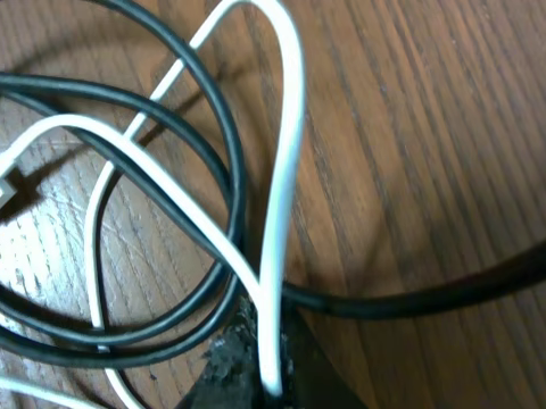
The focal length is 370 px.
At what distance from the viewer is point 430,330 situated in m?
0.122

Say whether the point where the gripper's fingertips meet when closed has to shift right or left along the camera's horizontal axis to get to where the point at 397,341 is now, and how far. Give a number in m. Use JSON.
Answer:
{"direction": "right", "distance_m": 0.044}

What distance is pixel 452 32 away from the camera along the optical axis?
13.3cm

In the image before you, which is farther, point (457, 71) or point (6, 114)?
point (457, 71)

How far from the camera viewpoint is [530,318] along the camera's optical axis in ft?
0.418

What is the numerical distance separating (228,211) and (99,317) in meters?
0.049

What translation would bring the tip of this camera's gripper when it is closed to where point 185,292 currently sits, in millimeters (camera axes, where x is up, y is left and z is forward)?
(8, 22, 16)

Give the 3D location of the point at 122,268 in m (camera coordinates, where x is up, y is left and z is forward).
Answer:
(-0.019, 0.045, 0.109)

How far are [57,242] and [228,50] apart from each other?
0.080 metres

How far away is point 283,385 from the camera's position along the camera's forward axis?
63mm

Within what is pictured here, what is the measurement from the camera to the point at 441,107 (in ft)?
0.425

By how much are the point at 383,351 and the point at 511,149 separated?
0.273ft

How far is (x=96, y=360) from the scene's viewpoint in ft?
0.332

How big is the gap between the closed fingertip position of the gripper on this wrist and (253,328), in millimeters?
14

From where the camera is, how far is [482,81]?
0.436 feet

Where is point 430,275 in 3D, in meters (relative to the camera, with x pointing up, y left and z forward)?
(-0.023, -0.052, 0.123)

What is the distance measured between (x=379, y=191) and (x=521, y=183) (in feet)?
0.172

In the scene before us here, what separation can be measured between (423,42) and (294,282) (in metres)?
0.095

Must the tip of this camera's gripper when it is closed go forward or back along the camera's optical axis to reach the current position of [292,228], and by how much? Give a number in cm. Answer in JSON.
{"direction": "forward", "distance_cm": 2.3}

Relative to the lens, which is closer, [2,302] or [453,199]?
[2,302]

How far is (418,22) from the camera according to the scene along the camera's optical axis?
13.1 centimetres

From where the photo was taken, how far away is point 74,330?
103 millimetres

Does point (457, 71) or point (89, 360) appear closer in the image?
point (89, 360)

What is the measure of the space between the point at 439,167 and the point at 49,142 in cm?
12.6

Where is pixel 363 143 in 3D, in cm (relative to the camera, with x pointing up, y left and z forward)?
(2.0, -3.0, 12.4)
